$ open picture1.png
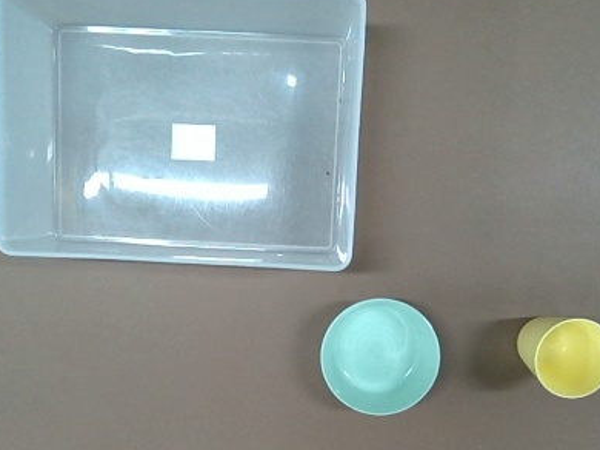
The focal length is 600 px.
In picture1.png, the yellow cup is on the right.
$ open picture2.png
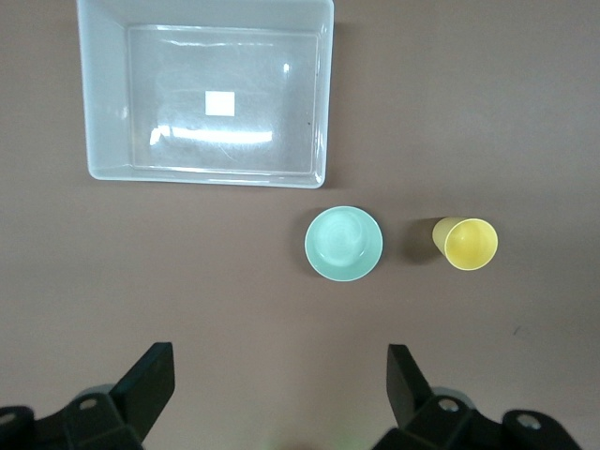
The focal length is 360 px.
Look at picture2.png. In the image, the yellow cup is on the right.
